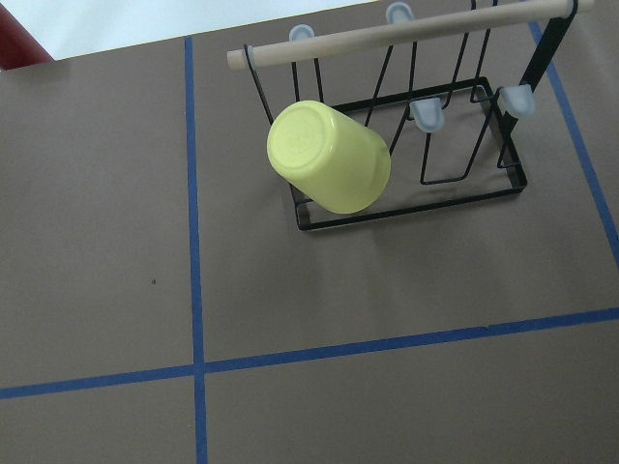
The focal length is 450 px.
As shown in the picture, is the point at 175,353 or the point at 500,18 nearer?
the point at 500,18

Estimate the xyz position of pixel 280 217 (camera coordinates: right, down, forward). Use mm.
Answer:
(-30, -16, 466)

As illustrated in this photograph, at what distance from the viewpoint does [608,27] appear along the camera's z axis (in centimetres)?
49.3

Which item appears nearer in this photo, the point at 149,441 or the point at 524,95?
the point at 524,95

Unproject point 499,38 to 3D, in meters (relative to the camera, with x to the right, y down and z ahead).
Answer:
(0.215, -0.221, 0.506)

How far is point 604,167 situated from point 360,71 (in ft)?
0.89

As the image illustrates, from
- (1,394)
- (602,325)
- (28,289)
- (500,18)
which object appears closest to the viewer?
(500,18)

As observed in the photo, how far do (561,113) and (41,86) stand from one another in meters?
0.61

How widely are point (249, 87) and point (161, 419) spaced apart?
14.39 inches

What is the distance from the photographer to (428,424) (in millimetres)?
389

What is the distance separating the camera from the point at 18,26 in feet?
1.90

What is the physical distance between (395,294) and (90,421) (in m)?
0.31

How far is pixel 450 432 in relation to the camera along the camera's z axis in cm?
38.5

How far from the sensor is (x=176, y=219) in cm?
47.9

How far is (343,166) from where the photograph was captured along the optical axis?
1.022 ft

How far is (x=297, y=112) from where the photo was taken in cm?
31.0

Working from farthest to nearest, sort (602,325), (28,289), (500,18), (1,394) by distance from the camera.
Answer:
(28,289), (1,394), (602,325), (500,18)

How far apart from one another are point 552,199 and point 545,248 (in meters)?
0.05

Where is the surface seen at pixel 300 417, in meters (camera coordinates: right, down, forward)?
(-0.008, 0.165, 0.403)

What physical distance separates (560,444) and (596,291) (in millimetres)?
138

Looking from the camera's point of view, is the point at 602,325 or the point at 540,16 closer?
the point at 540,16

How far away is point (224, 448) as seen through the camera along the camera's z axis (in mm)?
403

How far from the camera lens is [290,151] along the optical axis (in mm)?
307
